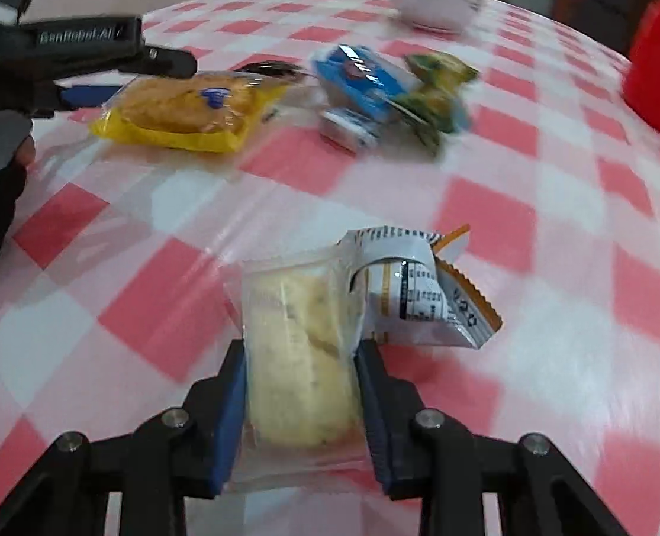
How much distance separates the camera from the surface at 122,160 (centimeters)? roughly 20.3 centimetres
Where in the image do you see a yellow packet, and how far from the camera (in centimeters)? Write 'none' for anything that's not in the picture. 187,112, 18.3 centimetres
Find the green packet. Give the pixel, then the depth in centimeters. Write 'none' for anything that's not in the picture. 435,85, 19.7 centimetres
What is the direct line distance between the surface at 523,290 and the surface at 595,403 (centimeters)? roughly 6.3 centimetres
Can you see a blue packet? yes
